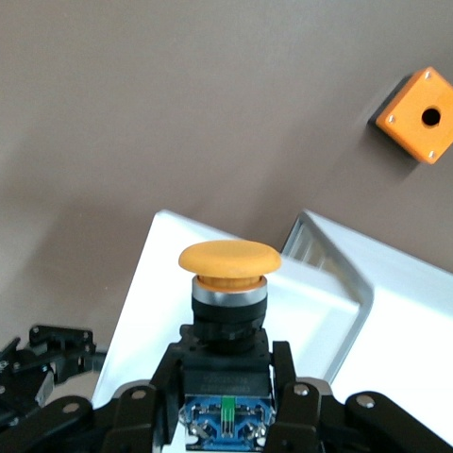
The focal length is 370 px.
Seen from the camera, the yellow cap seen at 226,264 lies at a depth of 14 centimetres.
